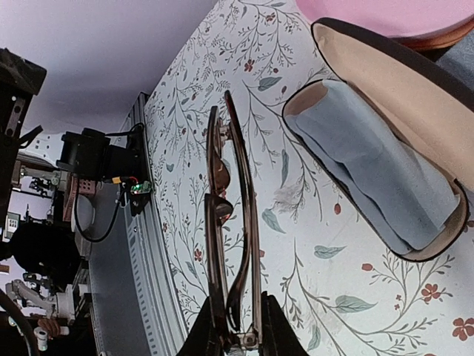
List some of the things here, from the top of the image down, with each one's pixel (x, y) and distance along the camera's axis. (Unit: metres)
- open eyeglasses case: [395, 133]; 0.142 m
- light blue cleaning cloth: [409, 202]; 0.125 m

